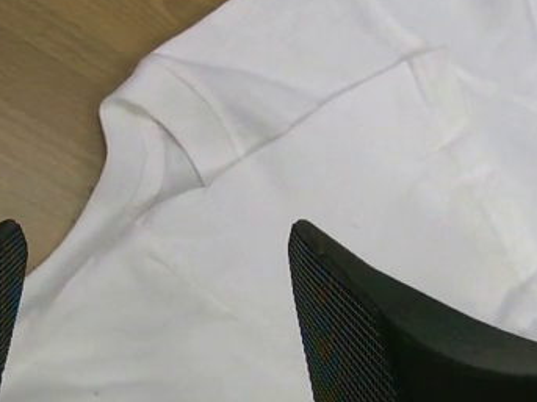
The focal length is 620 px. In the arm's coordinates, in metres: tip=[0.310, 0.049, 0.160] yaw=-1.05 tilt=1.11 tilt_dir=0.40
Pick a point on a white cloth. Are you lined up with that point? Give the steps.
White cloth: at (423, 88)
Going straight down, the gripper lands at: (96, 266)
Gap right in the image ~ 0.179 m
Gap up in the image ~ 0.099 m
Image right, in the arm's axes = (cos(yaw), sin(yaw)) = (cos(-1.05), sin(-1.05)) = (0.498, -0.867)
Image up, in the arm's axes = (-sin(yaw), cos(yaw)) = (0.867, 0.498)
Move = gap right * image right + gap up * image up = 0.179 * (0.498, -0.867) + 0.099 * (0.867, 0.498) = (0.175, -0.106) m
New position = tip + move = (0.310, 0.049) + (0.175, -0.106) = (0.485, -0.057) m
Length of the move = sqrt(0.175**2 + (-0.106)**2) = 0.205 m
Lined up (within 0.02 m)? 0.205 >= 0.02, so no
